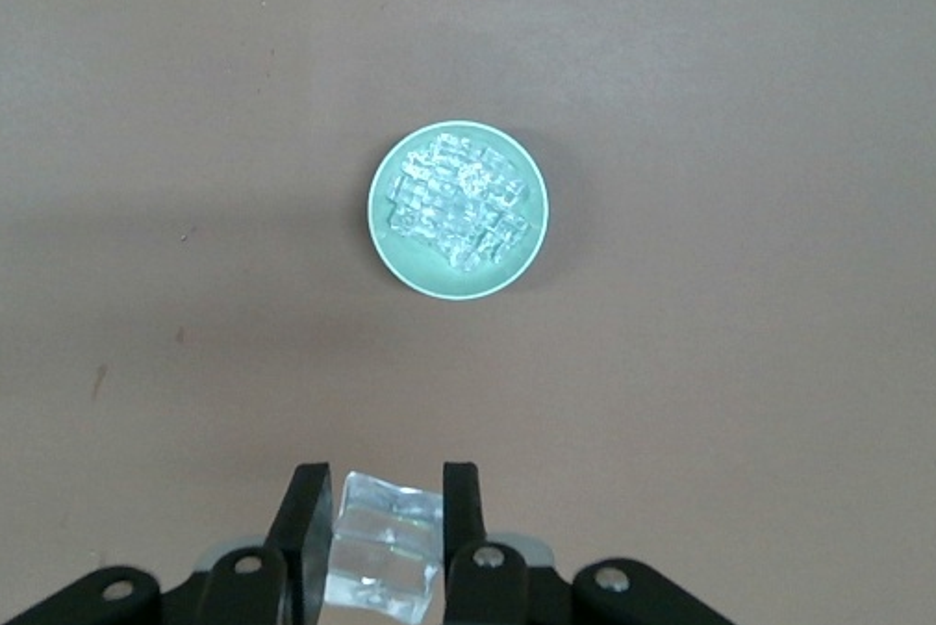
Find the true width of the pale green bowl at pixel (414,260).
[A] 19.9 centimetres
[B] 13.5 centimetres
B

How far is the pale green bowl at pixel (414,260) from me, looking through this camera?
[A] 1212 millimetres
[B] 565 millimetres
B

